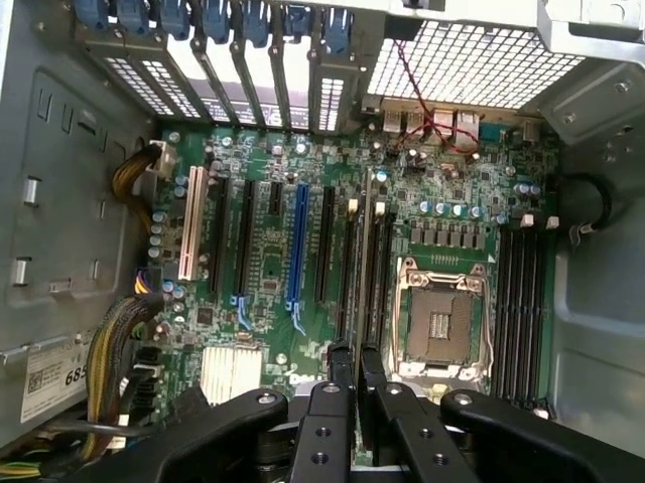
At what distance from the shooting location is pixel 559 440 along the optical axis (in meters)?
0.08

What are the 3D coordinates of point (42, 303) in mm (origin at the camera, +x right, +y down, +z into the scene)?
(-143, 29, 201)

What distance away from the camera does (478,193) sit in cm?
31.9

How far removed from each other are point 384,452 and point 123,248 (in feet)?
0.80

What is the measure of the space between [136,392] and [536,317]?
0.31 meters

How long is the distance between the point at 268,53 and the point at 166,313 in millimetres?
203

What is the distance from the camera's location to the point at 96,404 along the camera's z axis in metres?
0.22

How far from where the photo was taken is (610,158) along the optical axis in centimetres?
26.6

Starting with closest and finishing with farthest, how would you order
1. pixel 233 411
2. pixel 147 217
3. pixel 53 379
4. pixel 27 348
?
1. pixel 233 411
2. pixel 27 348
3. pixel 53 379
4. pixel 147 217

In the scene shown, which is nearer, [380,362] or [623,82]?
[380,362]

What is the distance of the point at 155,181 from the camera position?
0.31 m

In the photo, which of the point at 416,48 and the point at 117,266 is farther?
the point at 117,266

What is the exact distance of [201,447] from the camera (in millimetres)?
82

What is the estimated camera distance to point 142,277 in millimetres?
277

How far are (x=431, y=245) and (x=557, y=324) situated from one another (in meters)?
0.12

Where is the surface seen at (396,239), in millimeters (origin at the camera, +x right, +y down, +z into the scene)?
(59, -5, 314)

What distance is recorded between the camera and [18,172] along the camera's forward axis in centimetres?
17.7

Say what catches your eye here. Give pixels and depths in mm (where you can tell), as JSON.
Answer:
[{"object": "ram", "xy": [362, 257]}, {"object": "motherboard", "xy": [262, 272], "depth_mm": 310}, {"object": "open processor socket", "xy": [443, 322], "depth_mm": 310}]
